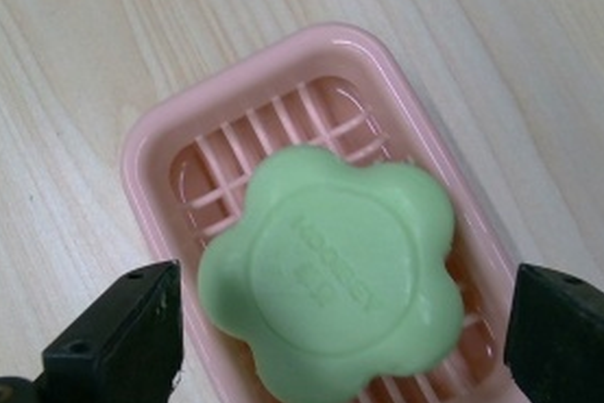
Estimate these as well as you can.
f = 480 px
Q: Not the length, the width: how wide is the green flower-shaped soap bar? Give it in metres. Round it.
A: 0.06 m.
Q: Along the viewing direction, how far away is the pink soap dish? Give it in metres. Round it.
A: 0.16 m.
